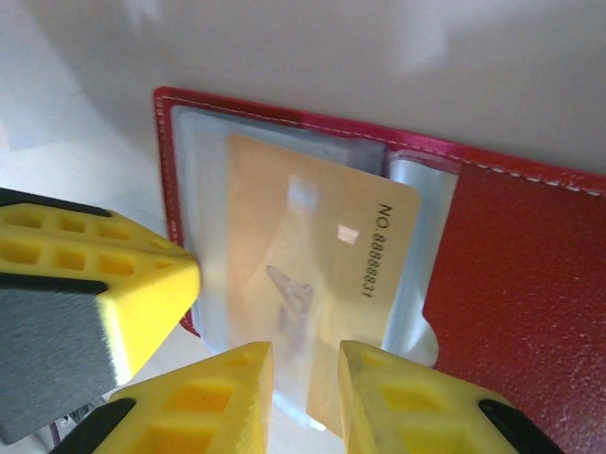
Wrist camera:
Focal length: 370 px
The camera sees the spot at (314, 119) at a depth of 9.5 cm.
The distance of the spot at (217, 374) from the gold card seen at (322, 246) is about 3.9 cm.
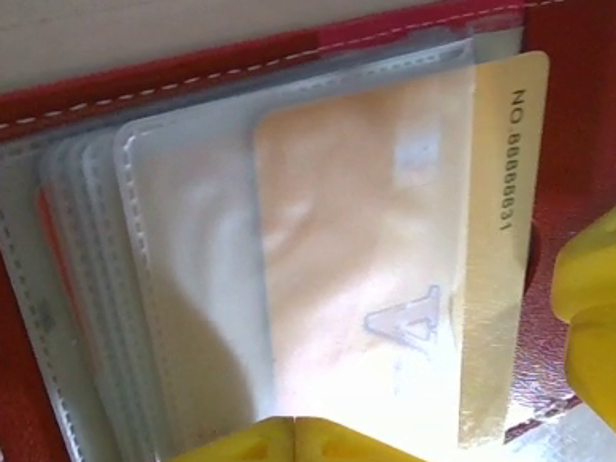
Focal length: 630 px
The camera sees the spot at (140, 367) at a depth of 7.9 cm.
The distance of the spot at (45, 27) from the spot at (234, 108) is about 2.3 cm.
